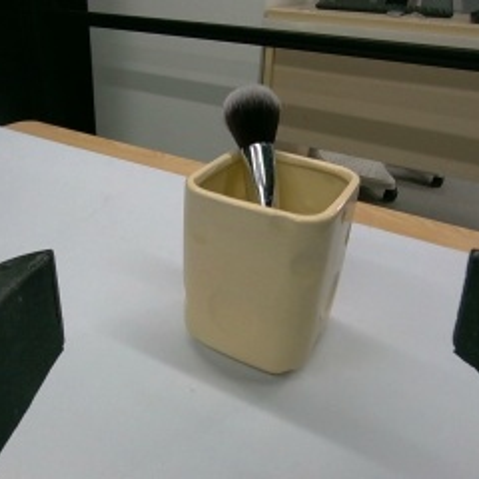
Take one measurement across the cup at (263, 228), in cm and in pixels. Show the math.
Real size ≈ 12.9 cm
Opposite edges: (237, 359), (279, 152)
Size in pixels = √((279 − 237)² + (359 − 152)²) = 211 px
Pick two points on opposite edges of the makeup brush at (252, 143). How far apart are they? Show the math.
Real size ≈ 6.5 cm
Opposite edges: (252, 84), (252, 194)
Size in pixels = 194 − 84 = 110 px
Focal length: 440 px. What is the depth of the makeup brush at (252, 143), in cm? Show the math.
Depth = focal length × real size ÷ size in pixels = 440 × 6.5 ÷ 110 = 26.0 cm
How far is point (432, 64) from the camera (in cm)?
94.5
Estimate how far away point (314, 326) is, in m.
0.245
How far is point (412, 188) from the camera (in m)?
1.998
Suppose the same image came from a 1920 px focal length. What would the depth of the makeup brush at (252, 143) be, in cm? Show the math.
Depth = focal length × real size ÷ size in pixels = 1920 × 6.5 ÷ 110 = 113.5 cm
